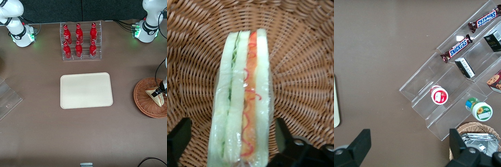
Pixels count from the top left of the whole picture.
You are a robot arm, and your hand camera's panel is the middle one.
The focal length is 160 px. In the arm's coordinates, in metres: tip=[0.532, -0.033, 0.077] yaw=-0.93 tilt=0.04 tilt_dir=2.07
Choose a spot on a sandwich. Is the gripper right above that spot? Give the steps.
Sandwich: pixel (241, 105)
Spot straight below the gripper: (234, 121)
Error right in the picture ~ 0.010 m
Error up in the picture ~ 0.026 m
Picture right, in the arm's axes = (cos(yaw), sin(yaw)) = (cos(-0.93), sin(-0.93)) = (0.598, -0.802)
Picture up, in the arm's axes = (-sin(yaw), cos(yaw)) = (0.802, 0.598)
Move = error right * picture right + error up * picture up = 0.010 * (0.598, -0.802) + 0.026 * (0.802, 0.598) = (0.027, 0.008) m
Target = tip + move = (0.532, -0.033) + (0.027, 0.008) = (0.559, -0.025) m
Distance to move = sqrt(0.027**2 + 0.008**2) = 0.028 m
Lined up (within 0.02 m)? 0.028 >= 0.02, so no
